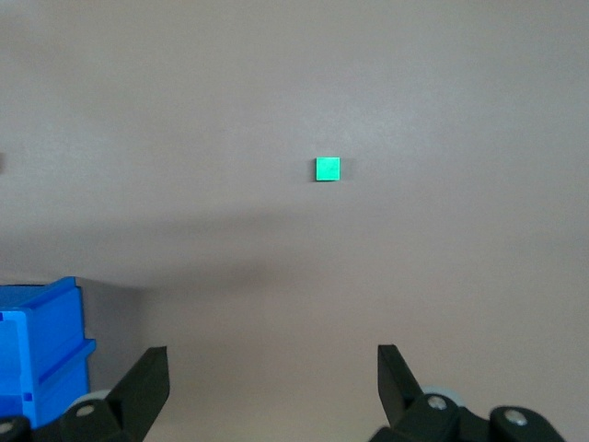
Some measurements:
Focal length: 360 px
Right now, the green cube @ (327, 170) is 41.3 cm from the gripper tips.
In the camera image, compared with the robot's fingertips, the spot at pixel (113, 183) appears higher.
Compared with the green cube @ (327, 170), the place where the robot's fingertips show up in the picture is lower.
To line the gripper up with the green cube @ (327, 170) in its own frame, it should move 6.1 cm to the right and 9.4 cm up.
